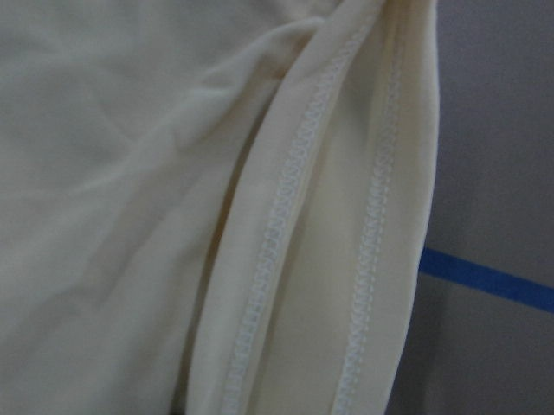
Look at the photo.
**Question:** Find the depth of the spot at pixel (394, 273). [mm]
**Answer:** 144 mm

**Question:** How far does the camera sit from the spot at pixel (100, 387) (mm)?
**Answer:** 129 mm

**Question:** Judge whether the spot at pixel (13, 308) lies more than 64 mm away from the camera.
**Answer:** yes

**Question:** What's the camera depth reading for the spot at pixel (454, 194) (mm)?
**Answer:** 161 mm

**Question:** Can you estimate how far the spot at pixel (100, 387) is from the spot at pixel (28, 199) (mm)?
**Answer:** 66 mm

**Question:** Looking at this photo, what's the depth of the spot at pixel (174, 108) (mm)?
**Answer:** 141 mm

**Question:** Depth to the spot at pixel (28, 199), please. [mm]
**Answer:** 133 mm

